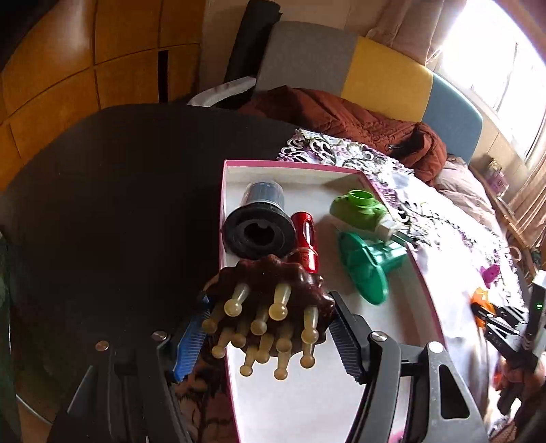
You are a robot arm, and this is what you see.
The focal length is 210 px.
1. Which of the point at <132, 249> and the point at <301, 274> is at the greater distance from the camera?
point at <132, 249>
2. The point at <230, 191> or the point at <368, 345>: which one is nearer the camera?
point at <368, 345>
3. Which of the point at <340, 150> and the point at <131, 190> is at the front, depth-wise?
point at <131, 190>
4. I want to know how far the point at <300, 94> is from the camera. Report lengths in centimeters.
60.6
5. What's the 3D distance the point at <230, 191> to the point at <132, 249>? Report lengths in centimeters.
12.6
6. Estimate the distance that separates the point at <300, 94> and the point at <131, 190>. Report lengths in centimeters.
65.4
